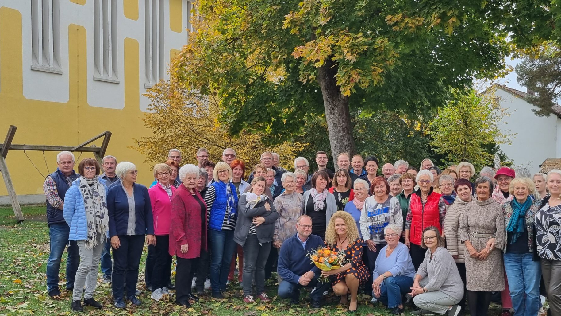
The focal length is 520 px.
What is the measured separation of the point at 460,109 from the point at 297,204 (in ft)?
72.4

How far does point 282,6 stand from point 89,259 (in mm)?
7766

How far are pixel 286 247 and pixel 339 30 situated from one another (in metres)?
4.97

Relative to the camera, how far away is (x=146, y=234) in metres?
6.96

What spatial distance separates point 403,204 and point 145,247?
7277mm

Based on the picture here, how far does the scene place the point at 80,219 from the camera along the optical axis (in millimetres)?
6475

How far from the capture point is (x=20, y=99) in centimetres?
2288

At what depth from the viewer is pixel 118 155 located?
2707cm

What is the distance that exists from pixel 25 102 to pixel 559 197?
22615 millimetres

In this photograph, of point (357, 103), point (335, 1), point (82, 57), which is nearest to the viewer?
point (335, 1)

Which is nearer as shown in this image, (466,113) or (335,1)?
(335,1)

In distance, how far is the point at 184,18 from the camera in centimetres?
3061

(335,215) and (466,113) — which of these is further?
(466,113)

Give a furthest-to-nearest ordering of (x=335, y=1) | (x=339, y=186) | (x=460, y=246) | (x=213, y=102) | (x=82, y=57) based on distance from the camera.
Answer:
(x=82, y=57)
(x=213, y=102)
(x=335, y=1)
(x=339, y=186)
(x=460, y=246)

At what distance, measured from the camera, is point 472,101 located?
27.1 m

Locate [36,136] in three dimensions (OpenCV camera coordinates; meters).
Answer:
(-10.60, -0.91, 23.45)

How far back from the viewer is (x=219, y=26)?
14.0m

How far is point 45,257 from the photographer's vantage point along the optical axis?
407 inches

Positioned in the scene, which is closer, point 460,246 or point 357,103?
point 460,246

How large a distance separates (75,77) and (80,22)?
8.88ft

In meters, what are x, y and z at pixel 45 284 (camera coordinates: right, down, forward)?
(-3.53, 1.91, 8.06)

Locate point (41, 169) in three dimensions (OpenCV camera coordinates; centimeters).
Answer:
(-1064, 51, 2400)

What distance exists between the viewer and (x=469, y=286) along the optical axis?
607cm
